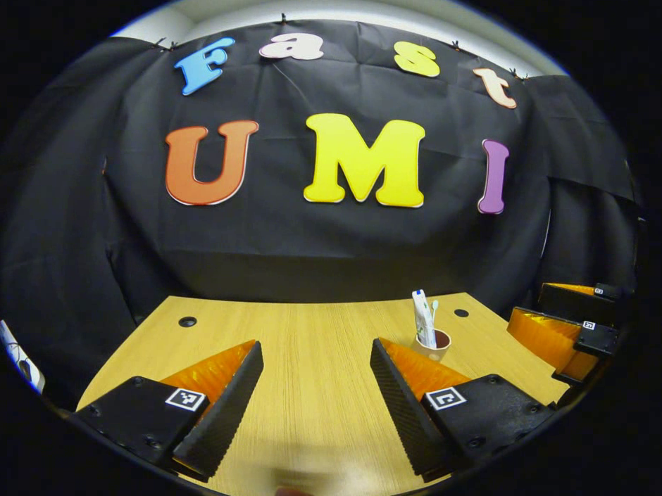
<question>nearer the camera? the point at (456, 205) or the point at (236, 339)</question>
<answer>The point at (236, 339).</answer>
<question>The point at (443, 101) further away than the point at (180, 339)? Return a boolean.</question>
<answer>True</answer>
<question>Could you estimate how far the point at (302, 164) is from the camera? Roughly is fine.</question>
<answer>About 0.53 m.</answer>
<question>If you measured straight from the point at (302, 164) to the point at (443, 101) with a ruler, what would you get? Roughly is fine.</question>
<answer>About 0.56 m.</answer>
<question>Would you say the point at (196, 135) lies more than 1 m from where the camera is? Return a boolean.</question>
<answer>False</answer>
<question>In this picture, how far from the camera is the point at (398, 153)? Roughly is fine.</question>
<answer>About 0.56 m.</answer>
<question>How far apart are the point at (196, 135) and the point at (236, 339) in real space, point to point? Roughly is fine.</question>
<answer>About 0.62 m.</answer>
